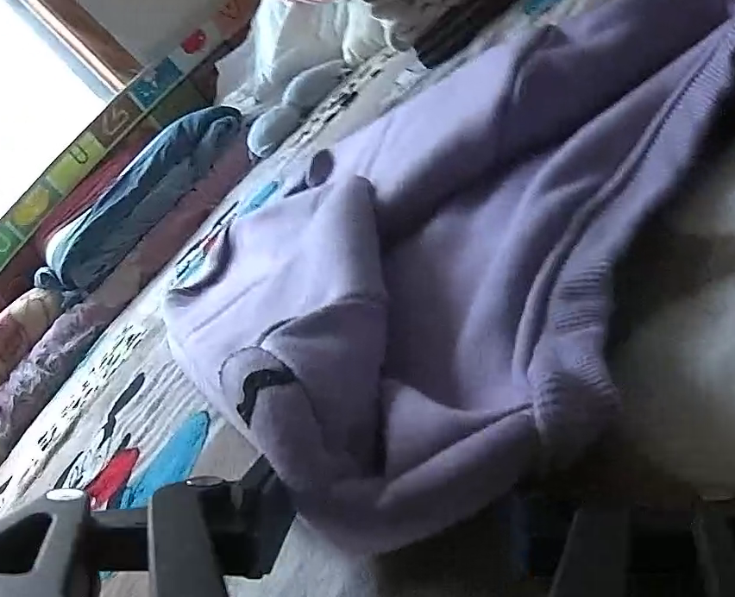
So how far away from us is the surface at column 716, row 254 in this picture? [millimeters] About 139 mm
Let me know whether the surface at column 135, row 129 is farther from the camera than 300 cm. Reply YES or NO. NO
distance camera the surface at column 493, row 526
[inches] About 5.1 in
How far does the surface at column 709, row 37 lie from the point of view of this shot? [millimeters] About 176 mm
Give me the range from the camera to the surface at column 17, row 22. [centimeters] About 168.3 cm
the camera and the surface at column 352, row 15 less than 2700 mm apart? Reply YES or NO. YES
